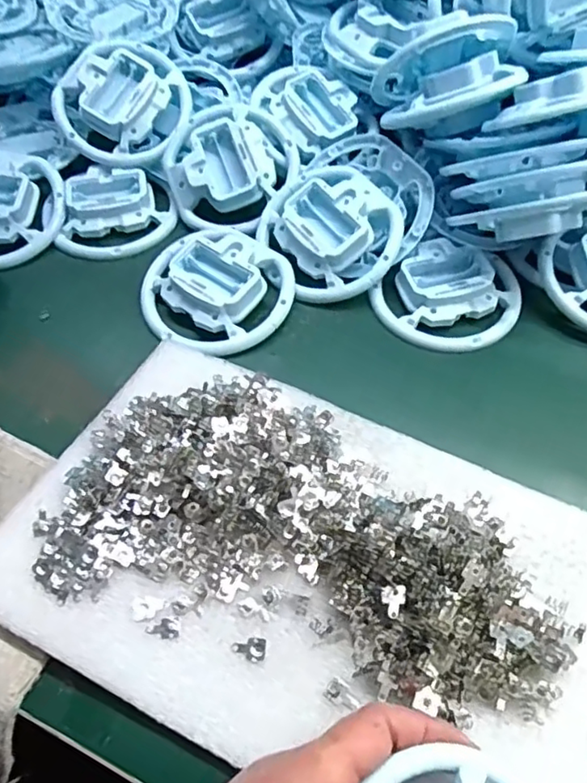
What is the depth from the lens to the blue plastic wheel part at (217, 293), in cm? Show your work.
Edge pixels: (139, 295), (295, 294)
True size parallel to the image plane ≈ 10.5 cm
Apparent size = sqrt((295 - 139)^2 + (295 - 294)^2) = 156 px
Focal length ≈ 620 px
Distance from the camera = focal length * true size / apparent size = 620 * 10.5 / 156 = 41.7 cm
